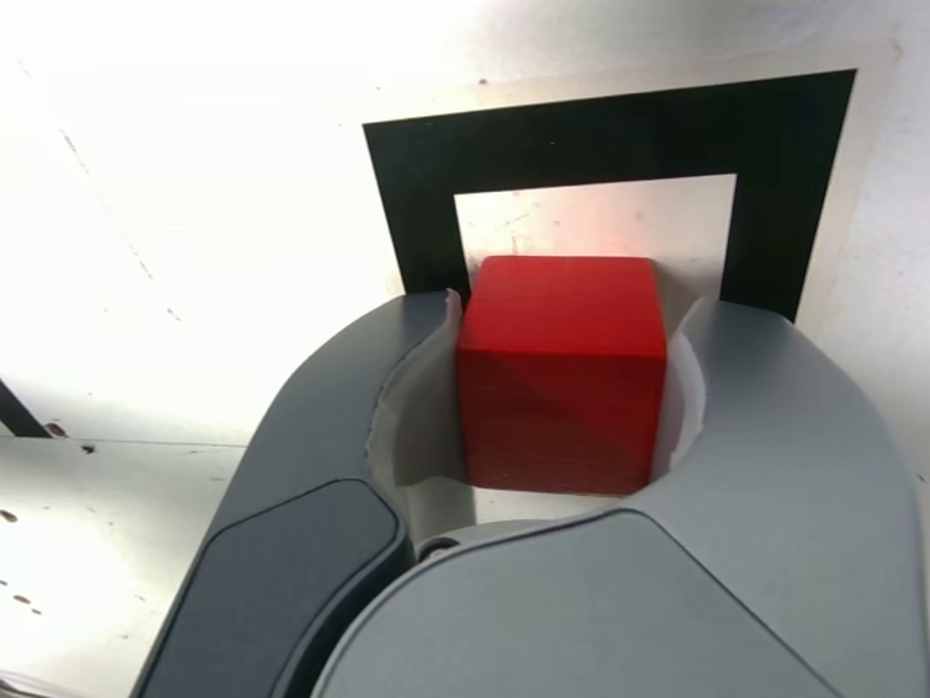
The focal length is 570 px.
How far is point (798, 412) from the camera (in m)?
0.07
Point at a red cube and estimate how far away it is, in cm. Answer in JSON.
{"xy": [560, 352], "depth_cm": 10.5}
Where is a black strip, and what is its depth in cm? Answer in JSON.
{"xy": [770, 131], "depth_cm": 11.1}
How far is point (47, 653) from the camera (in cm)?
43.3
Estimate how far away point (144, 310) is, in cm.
17.5
